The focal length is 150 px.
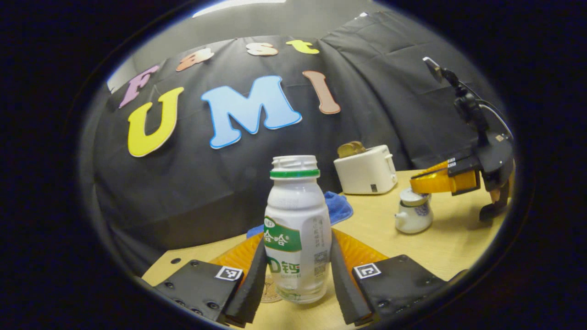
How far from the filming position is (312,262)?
0.097 m

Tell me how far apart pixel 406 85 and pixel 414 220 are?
905 millimetres

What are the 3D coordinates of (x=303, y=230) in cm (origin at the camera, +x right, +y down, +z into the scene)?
(0.4, 5.0, 9.5)

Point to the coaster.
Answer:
[270,293]

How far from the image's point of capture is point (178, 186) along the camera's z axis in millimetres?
447

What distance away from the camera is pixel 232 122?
0.512 meters

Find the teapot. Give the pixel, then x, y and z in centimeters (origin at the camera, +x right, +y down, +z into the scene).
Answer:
[414, 212], at (20.1, 8.7, 18.1)

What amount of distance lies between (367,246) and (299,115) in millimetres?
613

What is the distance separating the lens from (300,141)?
1.999 feet

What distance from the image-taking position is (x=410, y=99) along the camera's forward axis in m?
0.591

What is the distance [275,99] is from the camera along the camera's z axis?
0.574 meters

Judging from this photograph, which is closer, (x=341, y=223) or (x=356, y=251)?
(x=356, y=251)

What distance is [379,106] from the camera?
76.7 centimetres

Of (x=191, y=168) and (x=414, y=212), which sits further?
(x=191, y=168)

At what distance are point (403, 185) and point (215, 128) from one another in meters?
0.783

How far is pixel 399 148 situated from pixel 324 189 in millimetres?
620

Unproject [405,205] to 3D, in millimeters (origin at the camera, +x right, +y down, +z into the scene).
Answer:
(194, 77, 205)

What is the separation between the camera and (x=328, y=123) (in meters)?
0.690

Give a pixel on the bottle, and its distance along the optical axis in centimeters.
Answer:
(298, 229), 9.5 centimeters

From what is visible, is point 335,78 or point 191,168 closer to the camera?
point 191,168
